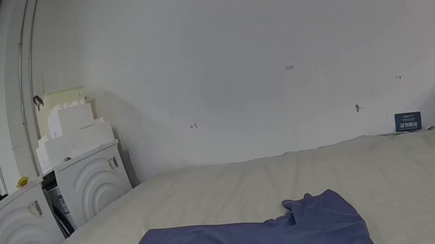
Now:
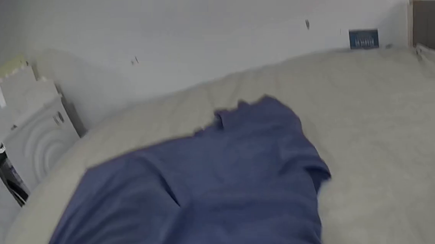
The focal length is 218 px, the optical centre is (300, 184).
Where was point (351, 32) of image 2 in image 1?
[396, 115]
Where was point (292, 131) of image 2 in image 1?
[360, 234]
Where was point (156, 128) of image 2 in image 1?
[221, 205]
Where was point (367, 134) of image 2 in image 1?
[423, 238]
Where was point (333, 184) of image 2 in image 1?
out of view
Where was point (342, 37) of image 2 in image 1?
[388, 121]
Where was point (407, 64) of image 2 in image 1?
out of view
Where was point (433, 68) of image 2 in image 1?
out of view
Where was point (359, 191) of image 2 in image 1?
out of view
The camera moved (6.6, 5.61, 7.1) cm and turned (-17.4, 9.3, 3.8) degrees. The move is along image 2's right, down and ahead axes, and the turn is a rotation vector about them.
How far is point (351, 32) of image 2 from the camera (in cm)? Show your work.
Same point in image 1: (396, 115)
Lens distortion: too large to triangulate
Estimated depth ≈ 98.9 cm
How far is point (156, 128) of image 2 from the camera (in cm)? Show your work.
Same point in image 1: (221, 205)
Lens distortion: too large to triangulate
Estimated depth ≈ 54.8 cm
